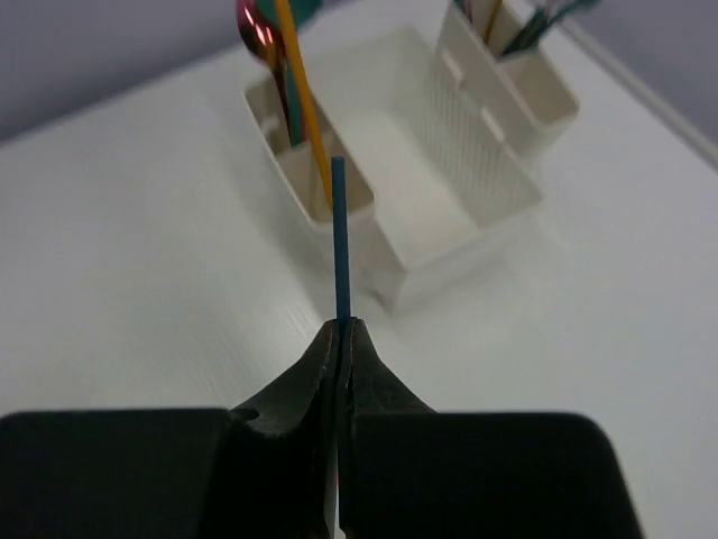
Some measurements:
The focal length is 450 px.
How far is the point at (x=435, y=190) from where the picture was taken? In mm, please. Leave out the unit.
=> 428
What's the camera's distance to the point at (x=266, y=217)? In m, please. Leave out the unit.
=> 0.410
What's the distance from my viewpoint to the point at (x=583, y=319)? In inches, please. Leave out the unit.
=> 15.1
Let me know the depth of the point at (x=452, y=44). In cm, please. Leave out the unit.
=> 34.4
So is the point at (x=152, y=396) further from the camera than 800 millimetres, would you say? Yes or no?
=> No
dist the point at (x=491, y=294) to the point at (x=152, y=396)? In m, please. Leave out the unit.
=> 0.292
